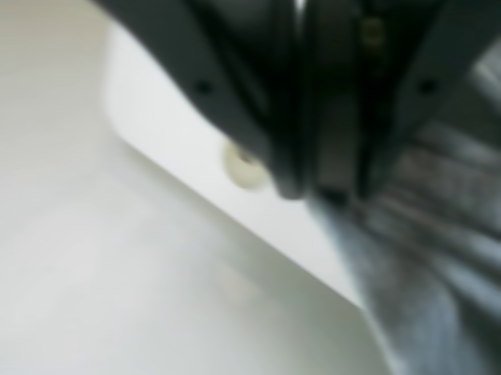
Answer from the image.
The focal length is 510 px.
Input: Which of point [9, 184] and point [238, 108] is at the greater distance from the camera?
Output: Point [9, 184]
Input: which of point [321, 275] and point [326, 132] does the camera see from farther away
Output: Point [321, 275]
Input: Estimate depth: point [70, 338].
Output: 0.556 m
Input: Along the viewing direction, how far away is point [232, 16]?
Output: 0.080 m
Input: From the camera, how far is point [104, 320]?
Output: 0.582 m
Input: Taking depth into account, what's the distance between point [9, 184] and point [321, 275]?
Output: 0.424 m
